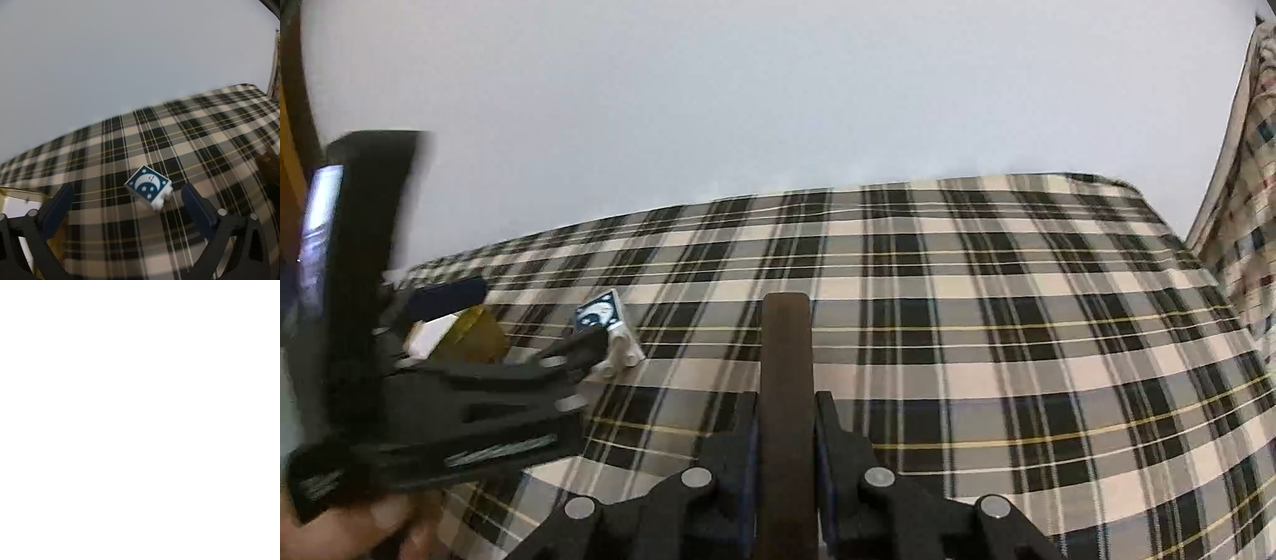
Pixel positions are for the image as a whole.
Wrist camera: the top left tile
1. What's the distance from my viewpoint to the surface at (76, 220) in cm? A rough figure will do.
The camera is 13 cm from the surface at (76, 220).
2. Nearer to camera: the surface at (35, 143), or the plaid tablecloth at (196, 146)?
The plaid tablecloth at (196, 146).
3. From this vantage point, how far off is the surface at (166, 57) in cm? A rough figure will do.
It's 23 cm away.
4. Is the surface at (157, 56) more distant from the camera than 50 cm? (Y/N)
N
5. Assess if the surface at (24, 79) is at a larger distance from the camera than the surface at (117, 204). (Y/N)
Y
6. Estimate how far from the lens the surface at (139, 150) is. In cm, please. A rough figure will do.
20 cm.
